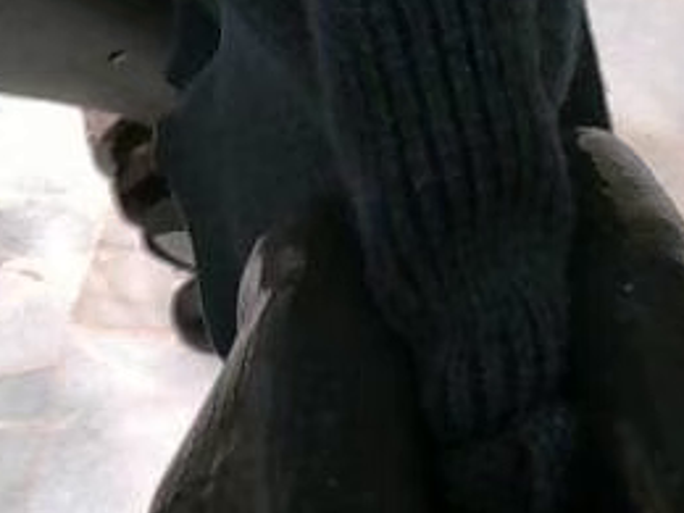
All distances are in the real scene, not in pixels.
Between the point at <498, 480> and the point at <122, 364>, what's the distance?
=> roughly 78.9 cm
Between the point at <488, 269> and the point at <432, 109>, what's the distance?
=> roughly 1.0 cm
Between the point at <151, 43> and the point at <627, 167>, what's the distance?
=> roughly 31.2 cm
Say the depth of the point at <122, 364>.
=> roughly 82.7 cm
